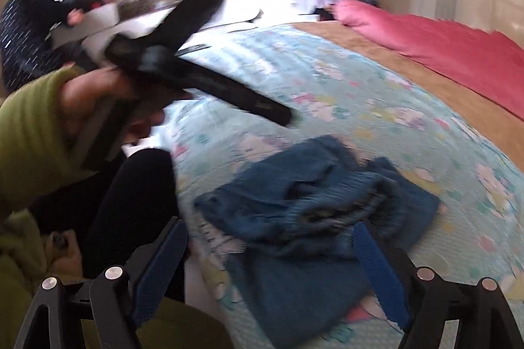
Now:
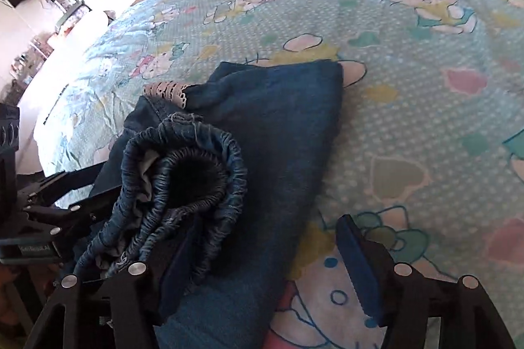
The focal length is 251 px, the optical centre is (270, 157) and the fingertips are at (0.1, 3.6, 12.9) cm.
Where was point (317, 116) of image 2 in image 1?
[423, 221]
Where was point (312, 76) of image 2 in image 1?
[428, 200]
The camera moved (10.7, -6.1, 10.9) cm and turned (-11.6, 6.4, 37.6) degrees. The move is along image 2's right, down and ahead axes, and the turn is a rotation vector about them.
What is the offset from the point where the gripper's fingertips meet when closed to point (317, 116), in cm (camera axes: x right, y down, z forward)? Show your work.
Match in image 1: (423, 221)
Lens distortion: too large to triangulate
Depth by eye ≈ 13.7 cm
Right of the camera = (x - centre x) · depth / focal length = (317 - 270) · 13.7 / 251 = 2.6 cm
Down from the camera = (y - centre y) · depth / focal length = (116 - 157) · 13.7 / 251 = -2.2 cm
Offset = (right, down, depth) - fingertips = (2.6, -2.2, 13.7) - (0.1, 3.6, 12.9) = (2.5, -5.8, 0.8) cm
Would closing now pinch that exact spot? no
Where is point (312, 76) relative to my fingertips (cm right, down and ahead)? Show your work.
Match in image 1: (428, 200)
Lens distortion: too large to triangulate
Depth by eye ≈ 14.8 cm
Right of the camera ≈ 2.6 cm
Down from the camera ≈ -5.0 cm
Offset = (right, down, depth) - fingertips = (2.6, -5.0, 14.8) - (0.1, 3.6, 12.9) = (2.5, -8.6, 1.9) cm
Would closing now pinch that exact spot? no
